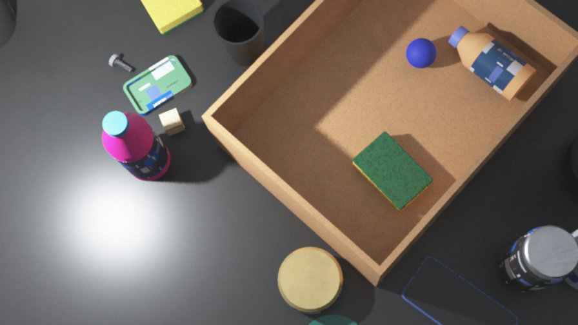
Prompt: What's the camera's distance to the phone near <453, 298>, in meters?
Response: Looks like 0.957 m.

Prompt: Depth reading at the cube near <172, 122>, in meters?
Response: It's roughly 1.033 m from the lens.

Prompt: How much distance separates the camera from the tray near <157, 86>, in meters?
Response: Somewhere near 1.074 m.

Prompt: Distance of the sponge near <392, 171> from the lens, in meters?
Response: It's 0.990 m away.

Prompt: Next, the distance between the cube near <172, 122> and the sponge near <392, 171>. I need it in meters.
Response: Roughly 0.315 m in a straight line.

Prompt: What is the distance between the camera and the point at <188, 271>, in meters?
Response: Somewhere near 0.999 m.

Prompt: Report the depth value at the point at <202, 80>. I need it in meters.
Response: Maybe 1.075 m.

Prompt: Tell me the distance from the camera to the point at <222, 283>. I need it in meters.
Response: Somewhere near 0.992 m.

